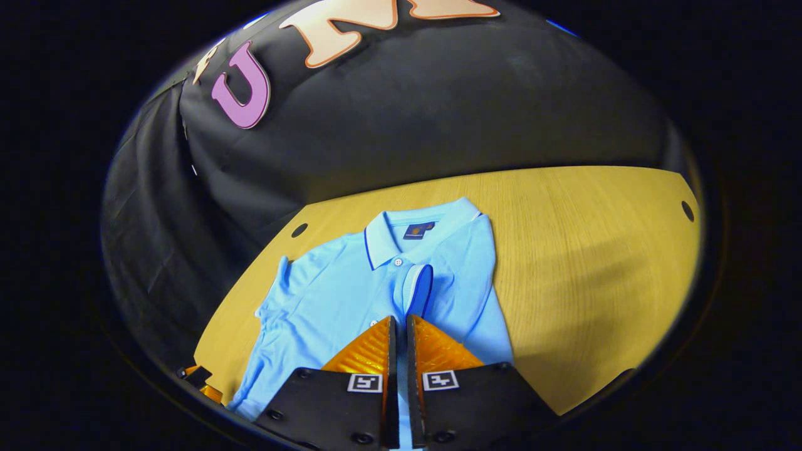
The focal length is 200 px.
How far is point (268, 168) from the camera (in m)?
0.419
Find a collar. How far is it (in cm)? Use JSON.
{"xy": [458, 212], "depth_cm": 26.4}
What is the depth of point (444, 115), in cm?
25.9
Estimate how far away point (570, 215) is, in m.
0.190
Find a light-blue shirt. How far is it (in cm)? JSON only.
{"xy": [349, 284], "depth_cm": 24.6}
